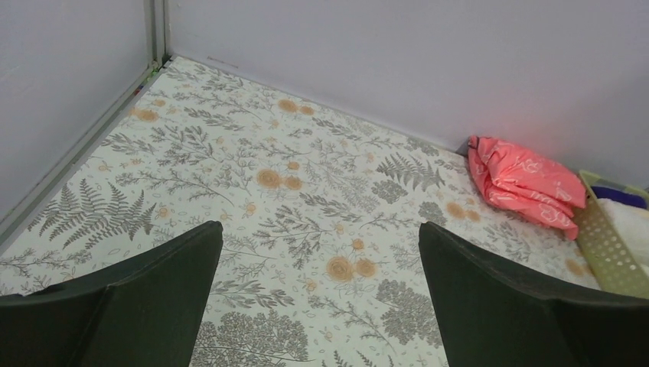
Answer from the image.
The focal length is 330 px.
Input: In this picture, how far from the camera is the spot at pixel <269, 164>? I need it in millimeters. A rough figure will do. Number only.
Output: 549
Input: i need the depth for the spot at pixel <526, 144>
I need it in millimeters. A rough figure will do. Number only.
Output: 755
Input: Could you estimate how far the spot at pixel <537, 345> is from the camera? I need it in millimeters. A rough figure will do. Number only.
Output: 68
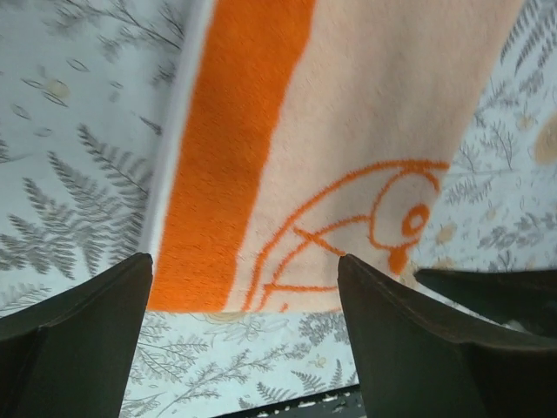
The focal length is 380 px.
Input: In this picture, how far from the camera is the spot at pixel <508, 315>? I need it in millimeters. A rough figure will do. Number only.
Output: 205
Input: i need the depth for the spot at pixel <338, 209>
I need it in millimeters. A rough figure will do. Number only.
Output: 230
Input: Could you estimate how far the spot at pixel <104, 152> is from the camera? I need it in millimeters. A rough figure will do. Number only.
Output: 181
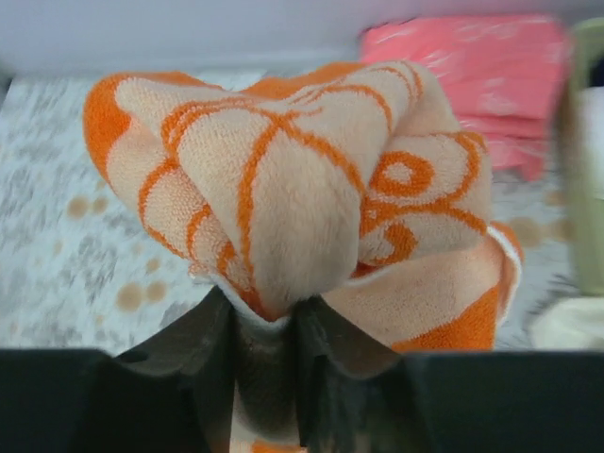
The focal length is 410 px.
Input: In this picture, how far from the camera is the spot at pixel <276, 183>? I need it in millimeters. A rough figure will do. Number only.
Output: 103
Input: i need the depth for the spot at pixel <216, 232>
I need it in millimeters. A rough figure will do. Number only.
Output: 108
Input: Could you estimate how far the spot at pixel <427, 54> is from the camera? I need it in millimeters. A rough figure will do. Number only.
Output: 484
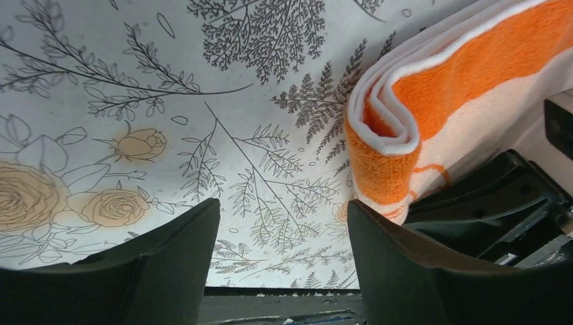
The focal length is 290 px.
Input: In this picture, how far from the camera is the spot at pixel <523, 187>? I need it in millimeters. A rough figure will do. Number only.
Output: 204
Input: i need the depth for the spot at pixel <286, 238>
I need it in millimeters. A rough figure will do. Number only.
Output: 228
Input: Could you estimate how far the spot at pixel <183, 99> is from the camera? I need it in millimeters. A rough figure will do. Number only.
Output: 122
